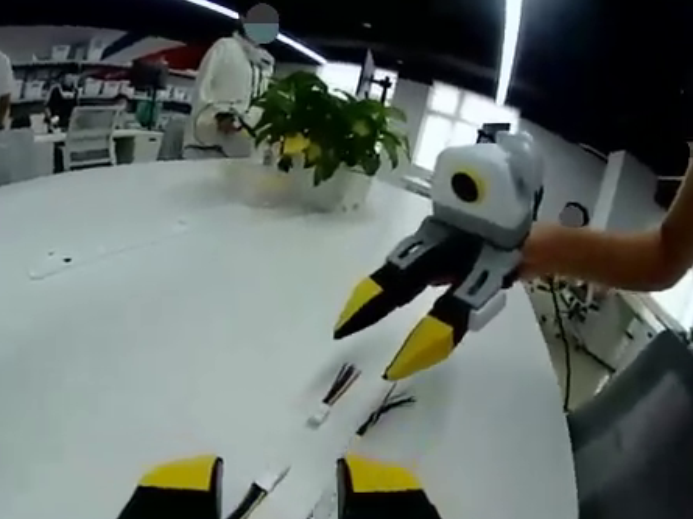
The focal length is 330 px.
**Give the depth of the white connector seen at (265, 487) relative to the camera. Reply in plain English.**
Looking through the camera, the white connector seen at (265, 487) is about 145 millimeters away.

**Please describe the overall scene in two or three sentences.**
The photo shows a white table in an office-like room, with several short bundles of wires lying on it and a leafy green plant towards the far side. A grey and white gripper with yellow and black fingers reaches in from the right, and the tips of another gripper appear at the bottom edge. A person in light-coloured clothing stands beyond the table, with desks, shelves and bright windows in the background.

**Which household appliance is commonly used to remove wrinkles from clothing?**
A clothes iron

**What is the distance between the camera and the potted plant seen at (320, 130)? Reply in plain English.**
The range from the camera to the potted plant seen at (320, 130) is 650 millimeters.

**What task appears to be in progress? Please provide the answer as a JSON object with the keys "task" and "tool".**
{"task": "picking up or sorting short wires on a table", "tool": "hand-held grippers"}

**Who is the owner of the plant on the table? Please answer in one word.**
Unknown

